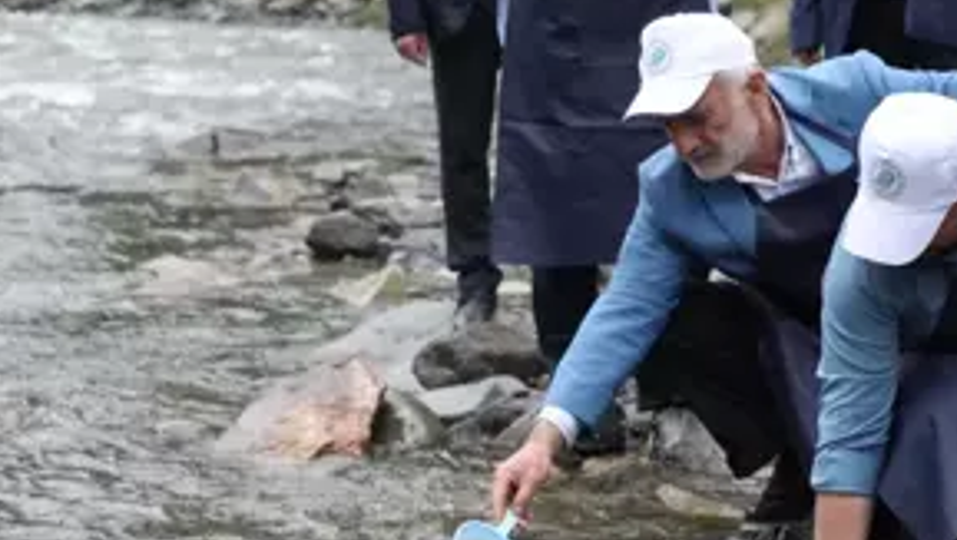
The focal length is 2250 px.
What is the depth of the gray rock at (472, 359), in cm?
636.3
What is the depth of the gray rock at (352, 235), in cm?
936.7
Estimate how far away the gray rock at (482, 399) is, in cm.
605.5
